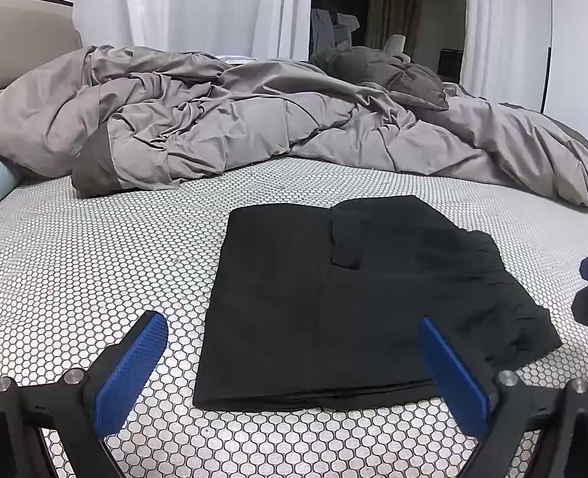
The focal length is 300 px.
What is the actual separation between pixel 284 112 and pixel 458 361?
721 millimetres

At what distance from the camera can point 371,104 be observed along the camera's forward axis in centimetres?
75.8

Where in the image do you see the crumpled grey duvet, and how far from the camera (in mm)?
[222,123], 646 mm

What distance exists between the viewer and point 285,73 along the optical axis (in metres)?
0.751

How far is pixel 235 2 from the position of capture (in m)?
1.368

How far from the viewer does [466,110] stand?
2.235 feet

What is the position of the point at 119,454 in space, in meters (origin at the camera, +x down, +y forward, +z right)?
(0.157, 0.144, -0.127)

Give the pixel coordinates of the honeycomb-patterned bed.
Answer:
(58, 291)

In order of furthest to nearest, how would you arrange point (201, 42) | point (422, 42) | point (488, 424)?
point (422, 42), point (201, 42), point (488, 424)

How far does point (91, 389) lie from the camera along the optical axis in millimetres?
62

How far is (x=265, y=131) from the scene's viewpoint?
0.661 m

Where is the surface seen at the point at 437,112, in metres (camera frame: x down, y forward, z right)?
(-0.349, 0.697, 0.395)

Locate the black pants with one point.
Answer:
(347, 306)

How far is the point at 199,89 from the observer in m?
0.766

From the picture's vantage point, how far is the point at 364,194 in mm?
556

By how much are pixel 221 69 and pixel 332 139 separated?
17.16 inches

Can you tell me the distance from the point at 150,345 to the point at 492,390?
4.56 inches

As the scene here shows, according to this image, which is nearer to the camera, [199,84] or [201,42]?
[199,84]

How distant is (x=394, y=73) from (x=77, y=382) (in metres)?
0.989

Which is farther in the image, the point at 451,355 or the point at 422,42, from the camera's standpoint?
the point at 422,42
